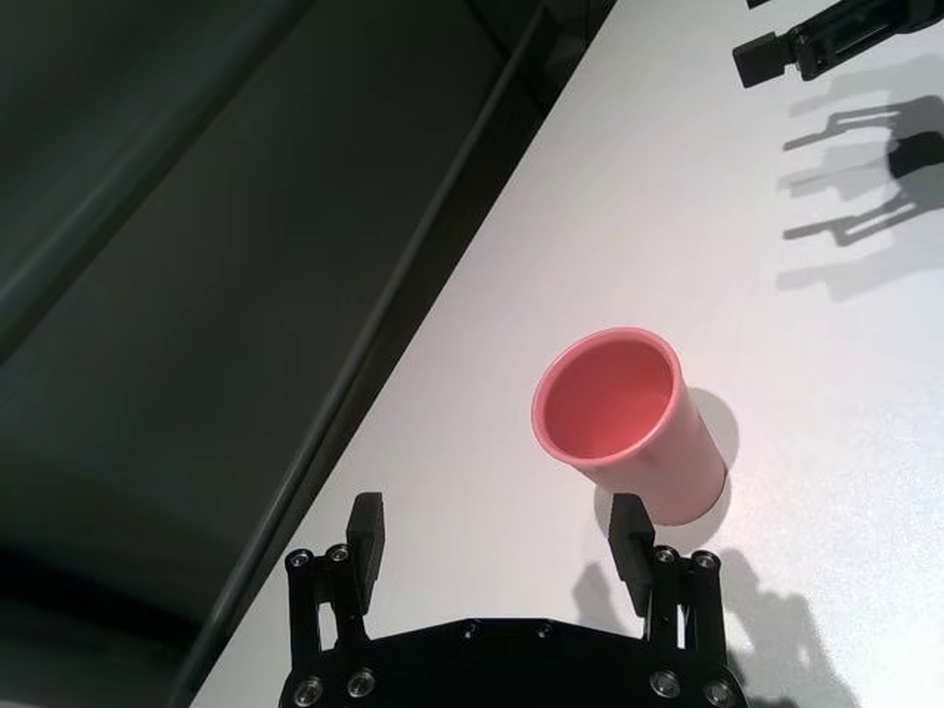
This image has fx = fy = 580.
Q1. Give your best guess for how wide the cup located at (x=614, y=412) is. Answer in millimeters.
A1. Roughly 58 millimeters.

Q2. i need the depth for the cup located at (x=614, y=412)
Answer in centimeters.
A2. The cup located at (x=614, y=412) sits about 28.2 centimeters away.

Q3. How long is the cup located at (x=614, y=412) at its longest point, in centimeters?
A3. Around 9.5 centimeters long.

